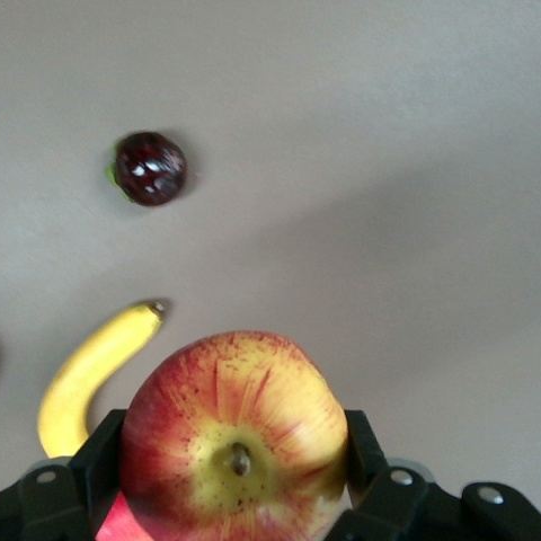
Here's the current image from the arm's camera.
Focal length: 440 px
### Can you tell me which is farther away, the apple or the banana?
The banana

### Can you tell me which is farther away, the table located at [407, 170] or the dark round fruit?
The table

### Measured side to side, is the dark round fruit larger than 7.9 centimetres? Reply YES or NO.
NO

